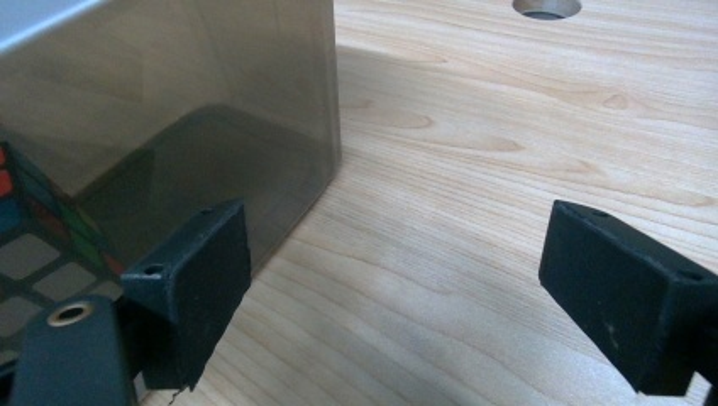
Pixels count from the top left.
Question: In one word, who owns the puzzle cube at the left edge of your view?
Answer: Unknown

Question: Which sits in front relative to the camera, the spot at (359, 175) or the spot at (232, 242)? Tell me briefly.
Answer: The spot at (232, 242).

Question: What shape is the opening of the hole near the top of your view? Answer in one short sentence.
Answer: The hole's opening is round.

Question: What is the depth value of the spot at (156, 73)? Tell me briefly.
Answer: 8.4 cm.

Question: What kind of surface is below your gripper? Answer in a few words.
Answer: A light wood-grain tabletop

